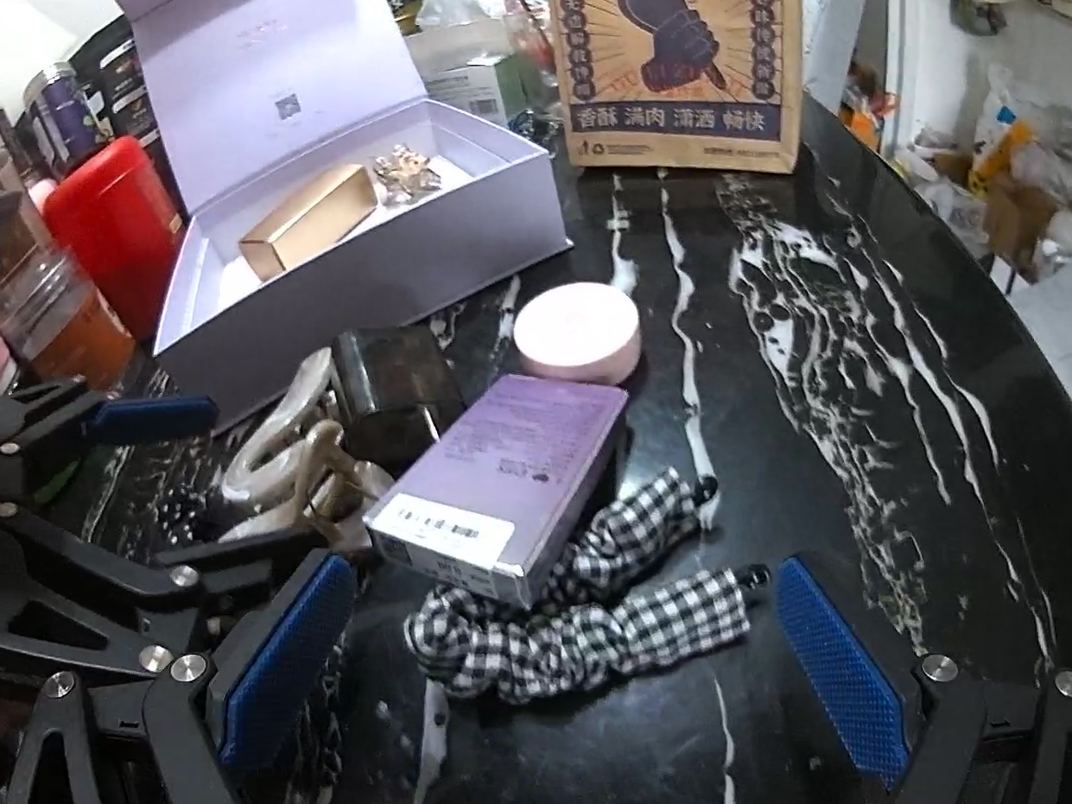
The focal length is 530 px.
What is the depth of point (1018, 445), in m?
0.15
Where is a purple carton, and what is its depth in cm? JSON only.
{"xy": [486, 512], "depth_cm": 13.8}
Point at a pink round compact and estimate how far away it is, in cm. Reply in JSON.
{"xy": [577, 333], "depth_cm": 20.3}
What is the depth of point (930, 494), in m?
0.15
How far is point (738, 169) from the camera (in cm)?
31.7
